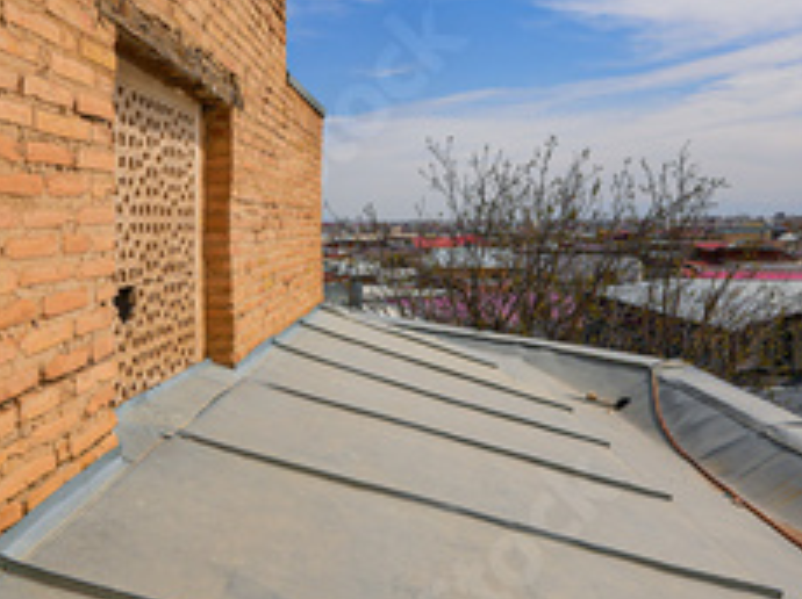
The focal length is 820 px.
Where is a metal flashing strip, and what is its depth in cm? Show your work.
Pixel: (496, 520)
Edge pixels: (176, 437), (782, 597)
Size in pixels = √((782 - 176)² + (597 - 437)²) = 627 px
Real size ≈ 165.0 cm
Depth = focal length × real size / size in pixels = 820 × 165.0 / 627 = 215.8 cm
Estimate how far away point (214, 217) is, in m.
2.904
